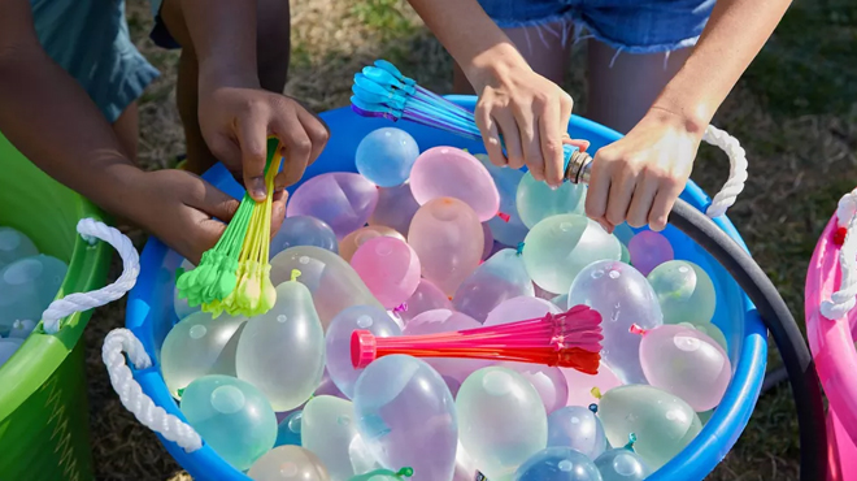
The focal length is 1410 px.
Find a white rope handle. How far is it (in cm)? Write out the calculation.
Pixel: (136, 393)
Edge pixels: (105, 337), (187, 451)
Size in pixels = √((187 − 105)² + (451 − 337)²) = 140 px
Real size ≈ 8.5 cm
Distance = focal length × real size / size in pixels = 1410 × 8.5 / 140 = 85.6 cm
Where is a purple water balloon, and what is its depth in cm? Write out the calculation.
Pixel: (335, 200)
Edge pixels: (290, 200), (377, 202)
Size in pixels = √((377 − 290)² + (202 − 200)²) = 87 px
Real size ≈ 6.7 cm
Distance = focal length × real size / size in pixels = 1410 × 6.7 / 87 = 108.6 cm
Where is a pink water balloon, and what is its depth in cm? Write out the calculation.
Pixel: (447, 242)
Edge pixels: (442, 198), (452, 294)
Size in pixels = √((452 − 442)² + (294 − 198)²) = 97 px
Real size ≈ 7.1 cm
Distance = focal length × real size / size in pixels = 1410 × 7.1 / 97 = 103.2 cm
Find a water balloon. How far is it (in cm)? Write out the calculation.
Pixel: (283, 349)
Edge pixels: (275, 408), (294, 281)
Size in pixels = √((294 − 275)² + (408 − 281)²) = 128 px
Real size ≈ 8.5 cm
Distance = focal length × real size / size in pixels = 1410 × 8.5 / 128 = 93.6 cm
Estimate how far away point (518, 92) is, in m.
0.926
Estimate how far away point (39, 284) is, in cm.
103.3
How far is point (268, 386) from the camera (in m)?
0.935
